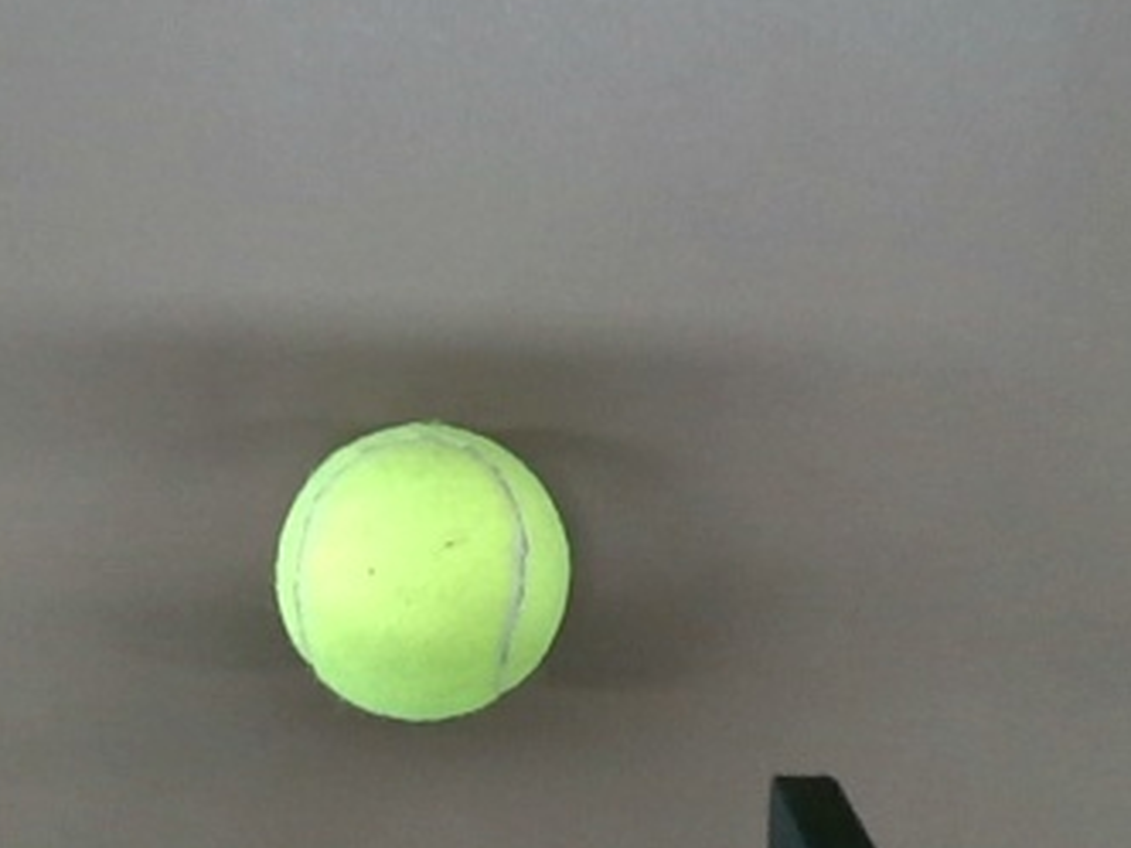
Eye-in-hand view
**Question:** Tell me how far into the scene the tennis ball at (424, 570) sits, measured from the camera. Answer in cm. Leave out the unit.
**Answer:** 27.5

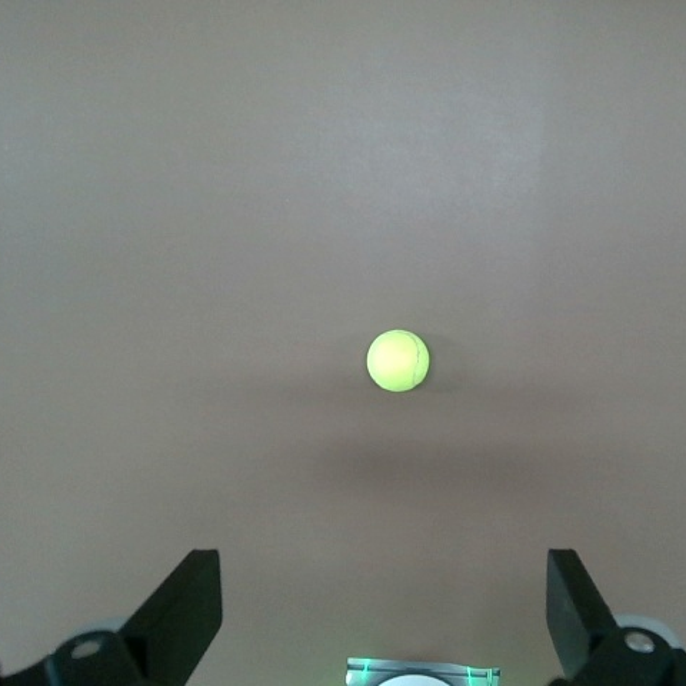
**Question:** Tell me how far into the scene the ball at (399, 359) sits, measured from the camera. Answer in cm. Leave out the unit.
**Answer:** 57.0

